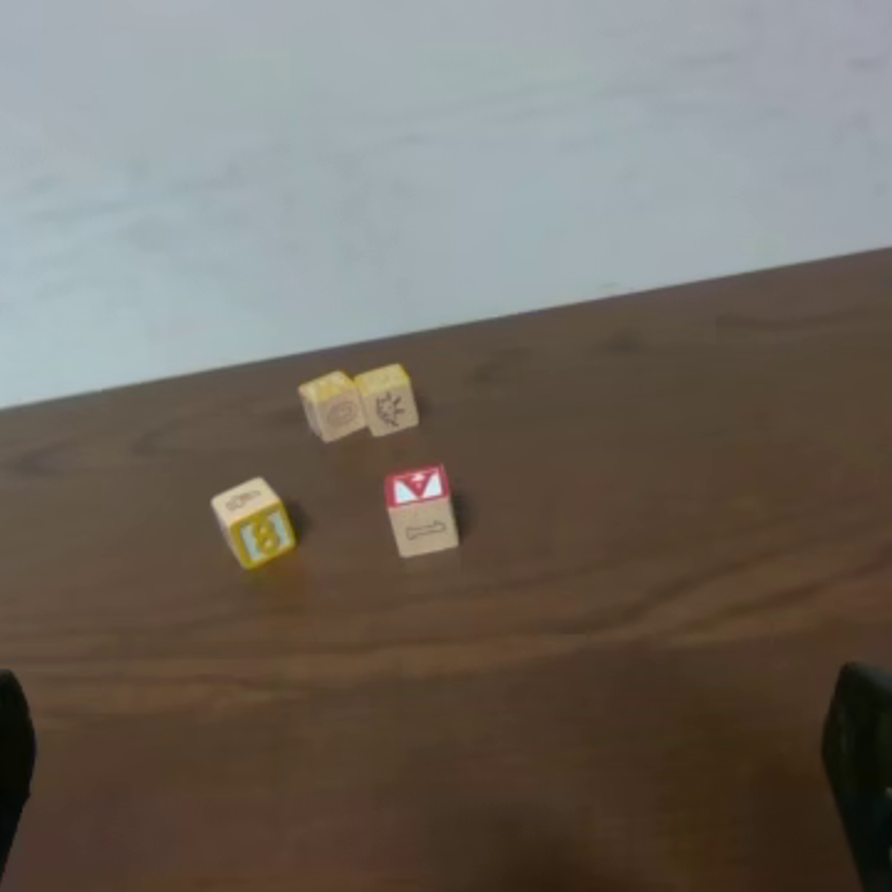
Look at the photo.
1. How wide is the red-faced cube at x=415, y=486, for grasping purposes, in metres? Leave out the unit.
0.029
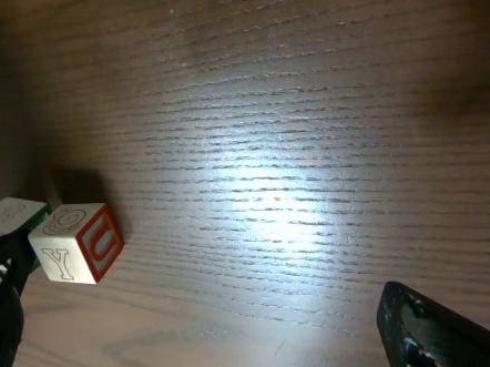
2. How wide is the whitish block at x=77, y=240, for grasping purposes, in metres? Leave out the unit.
0.041
